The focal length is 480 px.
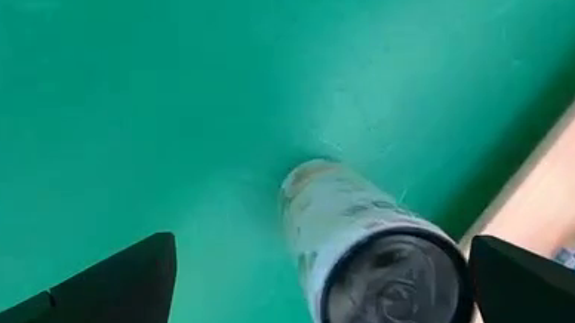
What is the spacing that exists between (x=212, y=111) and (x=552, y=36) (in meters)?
0.22

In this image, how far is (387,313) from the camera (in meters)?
0.17

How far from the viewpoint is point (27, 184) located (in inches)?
11.08

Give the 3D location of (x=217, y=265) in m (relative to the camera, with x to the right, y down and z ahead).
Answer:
(-0.045, 0.067, 0.306)

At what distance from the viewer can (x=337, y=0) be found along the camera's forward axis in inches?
11.47

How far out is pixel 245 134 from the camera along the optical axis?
0.30m

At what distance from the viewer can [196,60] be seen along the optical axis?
0.29 meters

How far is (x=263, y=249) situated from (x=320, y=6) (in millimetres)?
155

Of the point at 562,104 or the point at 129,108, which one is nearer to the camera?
the point at 129,108

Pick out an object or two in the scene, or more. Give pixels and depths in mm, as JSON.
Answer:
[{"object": "white can", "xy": [391, 292], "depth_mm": 166}]

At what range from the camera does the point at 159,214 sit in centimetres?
29.6

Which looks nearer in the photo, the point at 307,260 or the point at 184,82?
the point at 307,260

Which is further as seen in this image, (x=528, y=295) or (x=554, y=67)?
(x=554, y=67)

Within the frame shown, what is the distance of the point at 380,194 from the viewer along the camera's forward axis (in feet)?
0.70

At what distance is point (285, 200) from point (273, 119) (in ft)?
0.18

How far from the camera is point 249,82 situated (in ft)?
0.96

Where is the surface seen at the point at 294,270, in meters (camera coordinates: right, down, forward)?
(0.004, 0.072, 0.314)

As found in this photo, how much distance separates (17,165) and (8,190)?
1.6 centimetres
